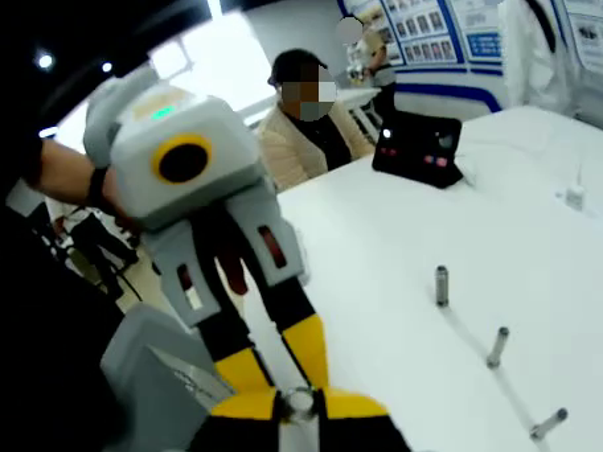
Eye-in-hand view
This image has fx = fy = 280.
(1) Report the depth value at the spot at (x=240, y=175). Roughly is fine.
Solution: 5 in
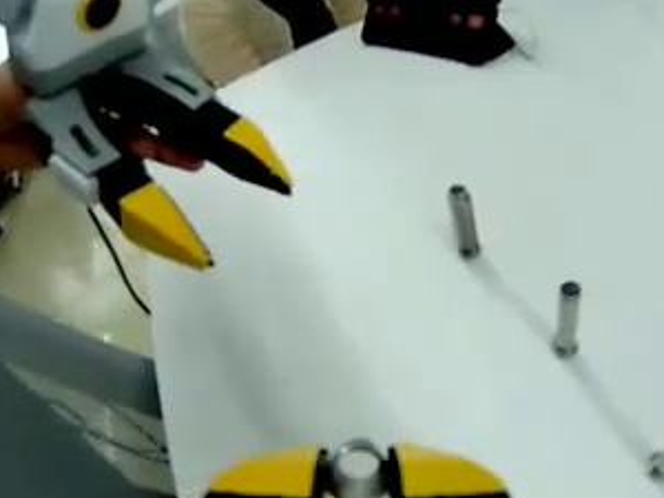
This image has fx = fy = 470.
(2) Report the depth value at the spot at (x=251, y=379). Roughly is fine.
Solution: 12 in
